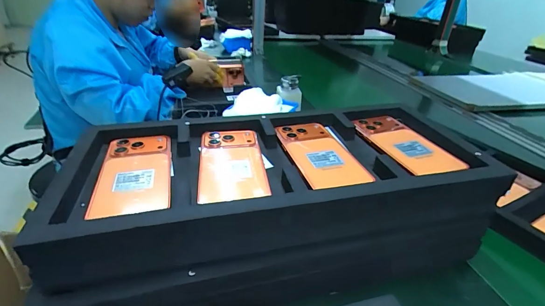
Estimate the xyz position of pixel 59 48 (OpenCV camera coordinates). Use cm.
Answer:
(-43.4, -21.4, 65.0)

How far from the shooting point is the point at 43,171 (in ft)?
3.23

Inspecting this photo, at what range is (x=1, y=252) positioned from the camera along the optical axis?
716 mm

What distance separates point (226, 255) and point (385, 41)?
75.70 inches

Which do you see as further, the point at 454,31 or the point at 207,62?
the point at 454,31

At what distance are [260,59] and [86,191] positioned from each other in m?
1.13

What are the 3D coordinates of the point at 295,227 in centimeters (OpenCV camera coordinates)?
(2.2, 7.3, 31.3)

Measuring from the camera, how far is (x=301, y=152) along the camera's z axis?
0.42m

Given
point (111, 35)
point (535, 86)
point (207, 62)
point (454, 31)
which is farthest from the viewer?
point (454, 31)

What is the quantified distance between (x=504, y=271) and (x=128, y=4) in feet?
2.91

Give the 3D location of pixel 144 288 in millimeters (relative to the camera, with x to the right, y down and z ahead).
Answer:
(-115, 122, 287)

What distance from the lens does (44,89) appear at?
73.4 centimetres

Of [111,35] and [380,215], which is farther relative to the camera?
[111,35]

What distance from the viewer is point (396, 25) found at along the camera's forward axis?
2.06 metres

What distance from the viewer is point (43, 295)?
275 mm

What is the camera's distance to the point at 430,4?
2353 mm

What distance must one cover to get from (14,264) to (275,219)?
794mm

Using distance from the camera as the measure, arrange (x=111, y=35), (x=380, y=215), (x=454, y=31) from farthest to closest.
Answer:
(x=454, y=31) > (x=111, y=35) > (x=380, y=215)

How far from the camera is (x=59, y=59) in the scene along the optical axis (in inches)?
25.68

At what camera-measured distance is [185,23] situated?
1.60m

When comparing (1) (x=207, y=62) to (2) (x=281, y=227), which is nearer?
(2) (x=281, y=227)

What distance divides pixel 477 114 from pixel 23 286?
127.1 centimetres

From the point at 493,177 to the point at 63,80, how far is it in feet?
2.50
